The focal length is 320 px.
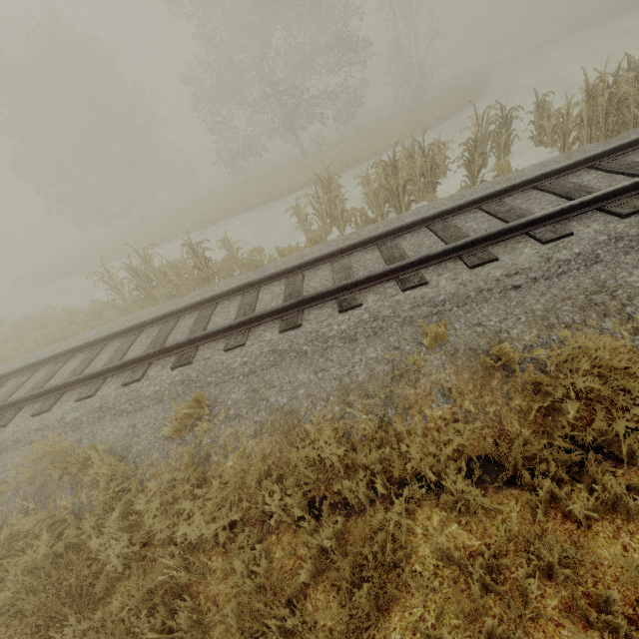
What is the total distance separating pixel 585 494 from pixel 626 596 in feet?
2.18

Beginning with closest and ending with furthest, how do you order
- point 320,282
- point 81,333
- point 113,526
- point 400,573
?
point 400,573
point 113,526
point 320,282
point 81,333

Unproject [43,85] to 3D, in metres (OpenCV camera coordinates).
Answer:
(-19.66, -16.67, 22.75)

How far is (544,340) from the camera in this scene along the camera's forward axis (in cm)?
342

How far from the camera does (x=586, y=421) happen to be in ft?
10.1

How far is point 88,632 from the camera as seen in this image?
3.20 metres

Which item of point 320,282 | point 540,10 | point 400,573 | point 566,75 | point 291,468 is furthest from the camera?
point 540,10

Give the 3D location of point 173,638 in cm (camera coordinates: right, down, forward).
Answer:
(-127, 278, 278)

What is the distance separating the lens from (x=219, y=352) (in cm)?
526

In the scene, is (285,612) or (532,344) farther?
(532,344)

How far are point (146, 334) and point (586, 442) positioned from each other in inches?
298

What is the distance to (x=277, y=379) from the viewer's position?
14.4 ft

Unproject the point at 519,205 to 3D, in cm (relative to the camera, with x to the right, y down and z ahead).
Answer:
(351, -200, 560)

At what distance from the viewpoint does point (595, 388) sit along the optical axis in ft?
9.14

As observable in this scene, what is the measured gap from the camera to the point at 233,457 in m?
3.87

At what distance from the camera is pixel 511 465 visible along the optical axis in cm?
281

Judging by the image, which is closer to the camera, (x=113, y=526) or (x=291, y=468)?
(x=291, y=468)

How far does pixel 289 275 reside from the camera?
664cm

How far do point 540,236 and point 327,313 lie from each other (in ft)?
10.5

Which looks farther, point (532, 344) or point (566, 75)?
point (566, 75)
